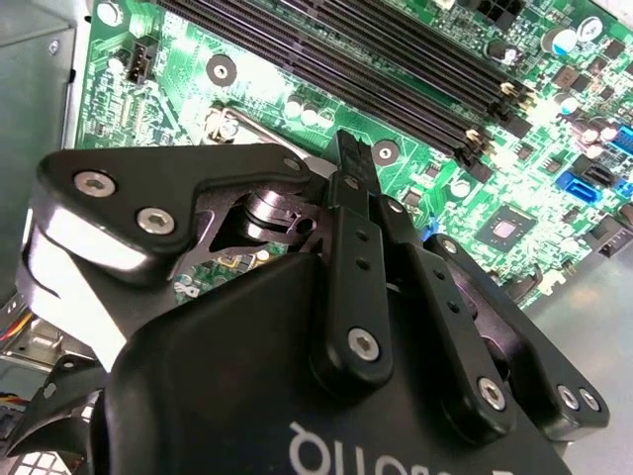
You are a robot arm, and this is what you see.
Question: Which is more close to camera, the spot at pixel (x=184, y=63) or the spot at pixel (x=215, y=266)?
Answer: the spot at pixel (x=184, y=63)

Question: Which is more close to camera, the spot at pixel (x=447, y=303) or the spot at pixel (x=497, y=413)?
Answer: the spot at pixel (x=497, y=413)

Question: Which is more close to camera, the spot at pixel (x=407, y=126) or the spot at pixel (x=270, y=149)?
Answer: the spot at pixel (x=270, y=149)

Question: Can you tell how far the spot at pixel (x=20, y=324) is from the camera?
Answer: 14.6cm or so.

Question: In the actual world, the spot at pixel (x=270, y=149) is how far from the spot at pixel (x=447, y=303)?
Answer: roughly 6.9cm

